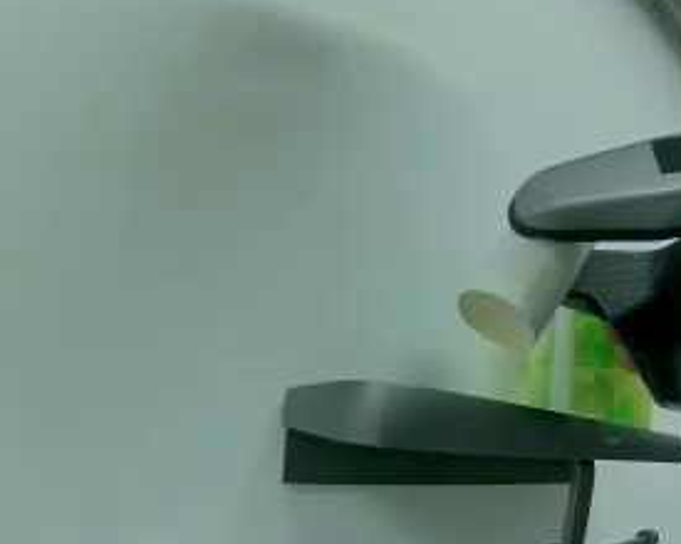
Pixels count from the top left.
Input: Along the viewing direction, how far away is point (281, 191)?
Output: 22.6 centimetres.
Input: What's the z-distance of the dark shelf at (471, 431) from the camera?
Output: 11.0 centimetres.
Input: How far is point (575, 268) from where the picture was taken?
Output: 15.5 centimetres.
